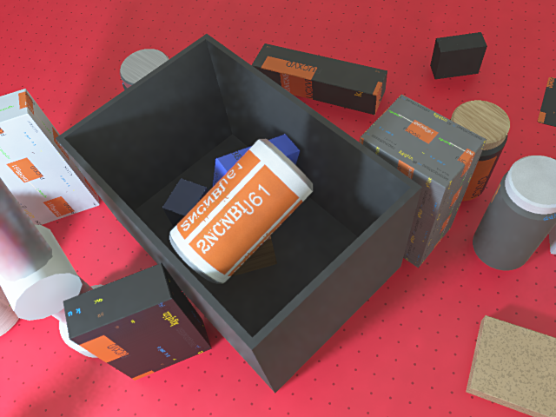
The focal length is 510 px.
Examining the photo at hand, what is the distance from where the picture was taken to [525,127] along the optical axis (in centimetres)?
66.6

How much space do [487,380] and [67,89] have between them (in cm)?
70.3

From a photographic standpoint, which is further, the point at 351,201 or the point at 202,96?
the point at 202,96

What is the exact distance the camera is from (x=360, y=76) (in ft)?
2.251

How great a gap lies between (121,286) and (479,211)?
42.2 cm

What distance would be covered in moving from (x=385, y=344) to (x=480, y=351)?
9.5cm

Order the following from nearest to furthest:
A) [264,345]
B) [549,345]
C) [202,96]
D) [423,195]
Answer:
[264,345] < [423,195] < [549,345] < [202,96]

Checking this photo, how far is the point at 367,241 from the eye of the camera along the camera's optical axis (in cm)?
42.2

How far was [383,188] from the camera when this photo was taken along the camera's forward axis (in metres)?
0.480

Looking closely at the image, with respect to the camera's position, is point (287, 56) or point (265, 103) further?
point (287, 56)

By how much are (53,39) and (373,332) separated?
0.706 m

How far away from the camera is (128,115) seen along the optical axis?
0.551 meters

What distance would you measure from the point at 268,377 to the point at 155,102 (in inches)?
12.58

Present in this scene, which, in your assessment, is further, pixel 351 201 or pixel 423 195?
pixel 351 201

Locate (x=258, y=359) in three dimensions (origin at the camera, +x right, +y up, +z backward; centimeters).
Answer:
(-1.6, -12.2, -40.9)

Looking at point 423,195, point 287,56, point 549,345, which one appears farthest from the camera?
point 287,56

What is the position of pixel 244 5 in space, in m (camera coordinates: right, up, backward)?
(-0.056, 0.339, -0.847)

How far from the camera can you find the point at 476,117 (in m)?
0.536

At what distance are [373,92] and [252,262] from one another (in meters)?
0.281

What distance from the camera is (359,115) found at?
2.311 ft

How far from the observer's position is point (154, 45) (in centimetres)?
82.0

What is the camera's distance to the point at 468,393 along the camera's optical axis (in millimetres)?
509

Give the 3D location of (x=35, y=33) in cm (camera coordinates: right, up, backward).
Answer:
(-41.5, 29.9, -86.5)
